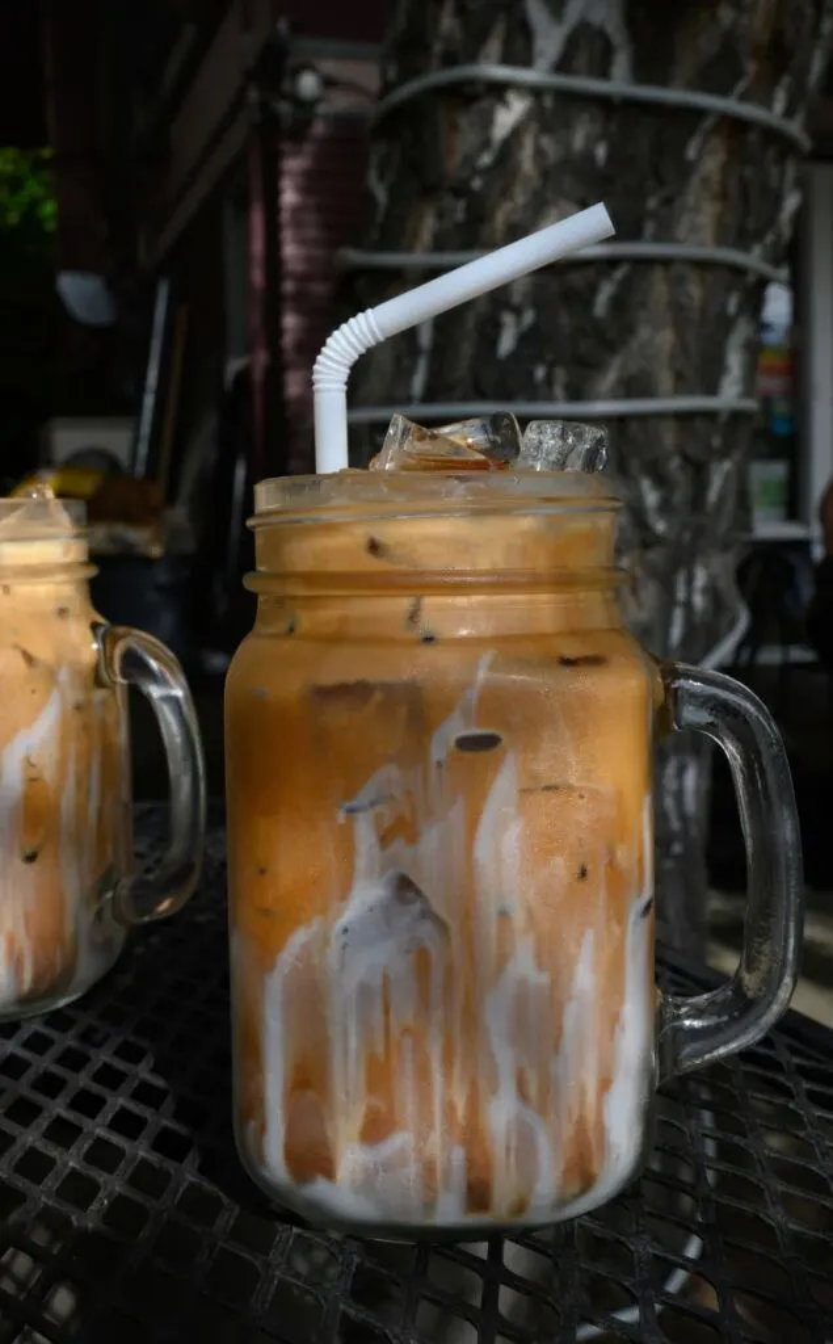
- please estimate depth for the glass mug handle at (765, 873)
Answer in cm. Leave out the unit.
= 34.7
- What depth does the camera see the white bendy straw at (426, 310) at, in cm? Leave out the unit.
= 33.7
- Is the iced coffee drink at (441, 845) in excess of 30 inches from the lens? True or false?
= False.
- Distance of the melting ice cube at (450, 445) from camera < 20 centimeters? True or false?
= False.
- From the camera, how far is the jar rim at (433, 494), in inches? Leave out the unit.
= 12.7
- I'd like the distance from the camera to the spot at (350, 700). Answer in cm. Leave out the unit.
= 32.1
